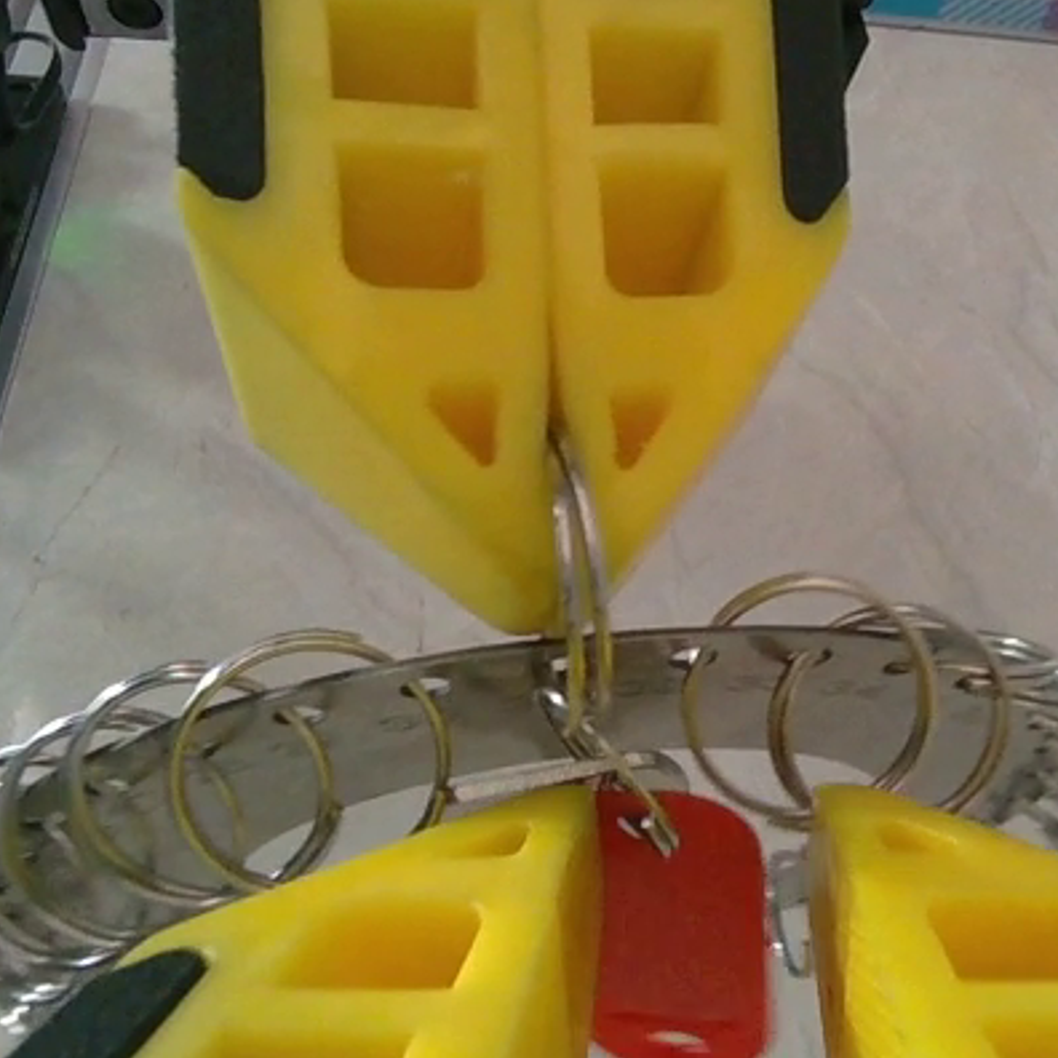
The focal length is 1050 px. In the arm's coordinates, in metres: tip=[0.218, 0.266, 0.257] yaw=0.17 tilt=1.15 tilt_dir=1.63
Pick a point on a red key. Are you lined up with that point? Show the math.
Red key: pixel (677, 957)
Spot straight below the gripper: (699, 854)
Gap right in the picture ~ -0.002 m
Gap up in the picture ~ -0.009 m
Picture right, in the arm's axes = (cos(yaw), sin(yaw)) = (cos(0.17), sin(0.17)) = (0.986, 0.169)
Picture up, in the arm's axes = (-sin(yaw), cos(yaw)) = (-0.169, 0.986)
Move = gap right * picture right + gap up * picture up = -0.002 * (0.986, 0.169) + (-0.009) * (-0.169, 0.986) = (0.000, -0.009) m
Goal = tip + move = (0.218, 0.266) + (0.000, -0.009) = (0.218, 0.257) m
Distance to move = sqrt(0.000**2 + (-0.009)**2) = 0.009 m
Lined up (within 0.02 m)? 0.009 < 0.02, so yes
